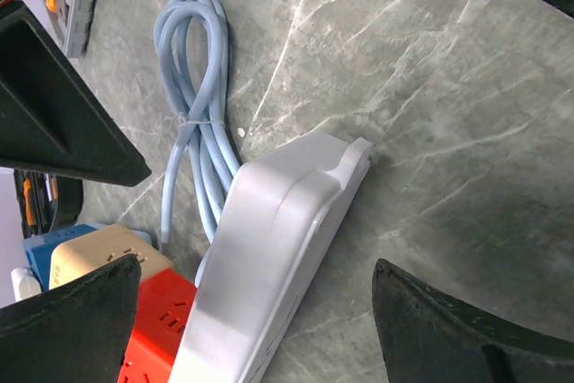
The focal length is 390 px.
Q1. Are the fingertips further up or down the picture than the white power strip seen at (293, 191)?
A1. down

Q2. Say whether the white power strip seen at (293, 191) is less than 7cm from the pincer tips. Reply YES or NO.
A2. YES

